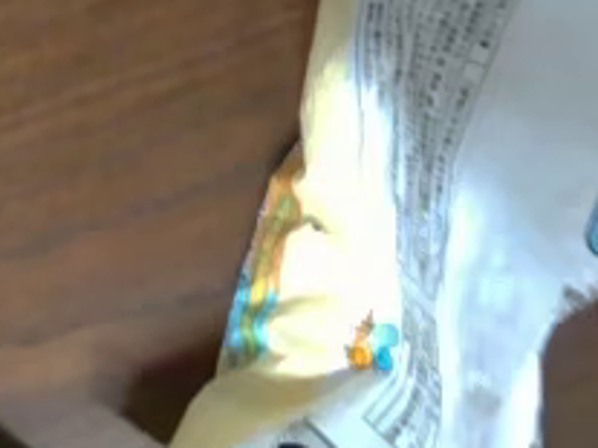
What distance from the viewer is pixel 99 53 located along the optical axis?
0.271 metres

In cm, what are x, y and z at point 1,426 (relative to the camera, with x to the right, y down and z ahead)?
(-8.8, 6.0, 27.3)

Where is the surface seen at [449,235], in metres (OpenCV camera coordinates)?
(0.036, 0.003, 0.230)

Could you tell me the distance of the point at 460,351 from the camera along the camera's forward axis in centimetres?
23.6

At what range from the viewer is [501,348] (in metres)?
0.234

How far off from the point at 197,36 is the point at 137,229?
0.194 ft

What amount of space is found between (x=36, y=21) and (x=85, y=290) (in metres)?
0.081

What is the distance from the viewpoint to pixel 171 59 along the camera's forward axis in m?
0.271

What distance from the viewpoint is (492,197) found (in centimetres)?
22.2

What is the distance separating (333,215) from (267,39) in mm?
59

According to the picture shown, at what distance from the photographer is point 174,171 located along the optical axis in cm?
27.1

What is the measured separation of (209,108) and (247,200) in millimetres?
29

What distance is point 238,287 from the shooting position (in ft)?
0.881

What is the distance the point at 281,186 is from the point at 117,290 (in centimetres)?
5.7

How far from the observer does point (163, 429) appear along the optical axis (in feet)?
0.893

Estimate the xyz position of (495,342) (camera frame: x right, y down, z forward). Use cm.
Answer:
(4.7, 2.9, 23.4)

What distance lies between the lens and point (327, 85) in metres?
0.241
